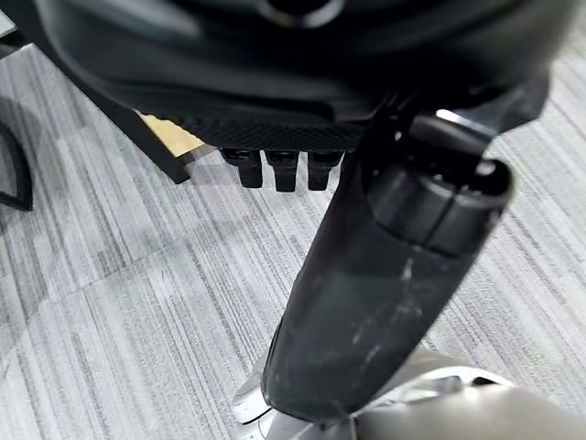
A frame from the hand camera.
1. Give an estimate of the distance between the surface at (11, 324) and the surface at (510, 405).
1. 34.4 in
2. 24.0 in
1
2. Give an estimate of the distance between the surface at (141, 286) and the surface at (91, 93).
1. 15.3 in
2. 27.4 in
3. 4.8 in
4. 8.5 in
1
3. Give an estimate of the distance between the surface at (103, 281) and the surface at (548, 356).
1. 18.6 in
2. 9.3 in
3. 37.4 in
3
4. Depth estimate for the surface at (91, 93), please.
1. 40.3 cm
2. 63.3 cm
1
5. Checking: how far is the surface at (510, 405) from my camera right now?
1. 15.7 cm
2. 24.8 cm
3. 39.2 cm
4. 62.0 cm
1
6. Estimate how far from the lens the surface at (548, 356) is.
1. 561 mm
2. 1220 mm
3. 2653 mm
1
